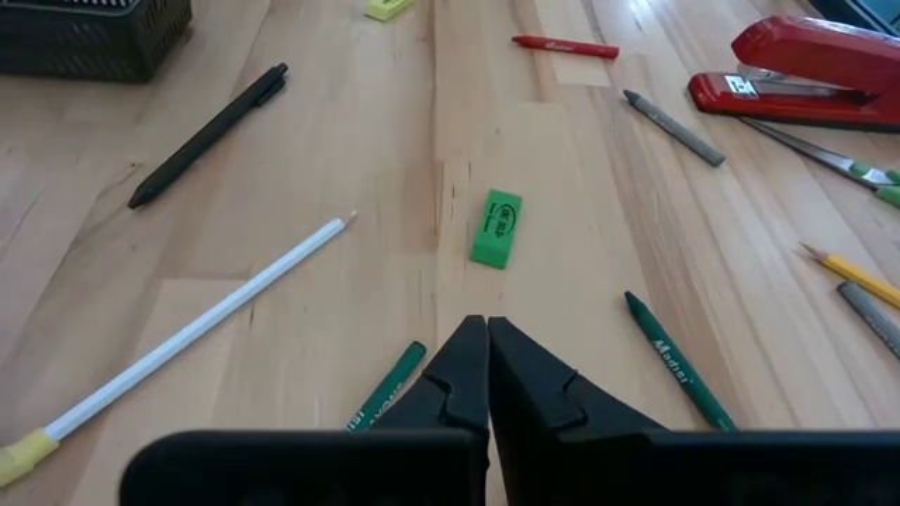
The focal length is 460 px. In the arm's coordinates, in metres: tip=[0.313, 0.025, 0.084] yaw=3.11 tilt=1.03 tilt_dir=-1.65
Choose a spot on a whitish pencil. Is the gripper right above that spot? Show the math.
Whitish pencil: pixel (196, 331)
Where the gripper would land: (454, 447)
Offset right in the picture ≈ -0.115 m
Offset up in the picture ≈ 0.045 m
Picture right, in the arm's axes = (cos(yaw), sin(yaw)) = (cos(3.11), sin(3.11)) = (-1.000, 0.032)
Picture up, in the arm's axes = (-sin(yaw), cos(yaw)) = (-0.032, -1.000)
Move = offset right × picture right + offset up × picture up = -0.115 × (-1.000, 0.032) + 0.045 × (-0.032, -1.000) = (0.114, -0.049) m
Target = tip + move = (0.313, 0.025) + (0.114, -0.049) = (0.427, -0.024) m
Distance to move = √(0.114² + (-0.049)²) = 0.124 m
Lined up (within 0.02 m)? 0.124 ≥ 0.02, so no
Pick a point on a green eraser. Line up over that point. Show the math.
Green eraser: pixel (495, 228)
Where the gripper would land: (454, 447)
Offset right in the picture ≈ 0.023 m
Offset up in the picture ≈ 0.111 m
Picture right, in the arm's axes = (cos(yaw), sin(yaw)) = (cos(3.11), sin(3.11)) = (-1.000, 0.032)
Picture up, in the arm's axes = (-sin(yaw), cos(yaw)) = (-0.032, -1.000)
Move = offset right × picture right + offset up × picture up = 0.023 × (-1.000, 0.032) + 0.111 × (-0.032, -1.000) = (-0.027, -0.110) m
Target = tip + move = (0.313, 0.025) + (-0.027, -0.110) = (0.286, -0.085) m
Distance to move = √((-0.027)² + (-0.110)²) = 0.113 m
Lined up before moving (within 0.02 m)? 0.113 ≥ 0.02, so no
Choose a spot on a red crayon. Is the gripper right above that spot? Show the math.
Red crayon: pixel (563, 47)
Where the gripper would land: (454, 447)
Offset right in the picture ≈ 0.090 m
Offset up in the picture ≈ 0.308 m
Picture right, in the arm's axes = (cos(yaw), sin(yaw)) = (cos(3.11), sin(3.11)) = (-1.000, 0.032)
Picture up, in the arm's axes = (-sin(yaw), cos(yaw)) = (-0.032, -1.000)
Move = offset right × picture right + offset up × picture up = 0.090 × (-1.000, 0.032) + 0.308 × (-0.032, -1.000) = (-0.100, -0.305) m
Target = tip + move = (0.313, 0.025) + (-0.100, -0.305) = (0.213, -0.280) m
Distance to move = √((-0.100)² + (-0.305)²) = 0.321 m
Lined up (within 0.02 m)? 0.321 ≥ 0.02, so no
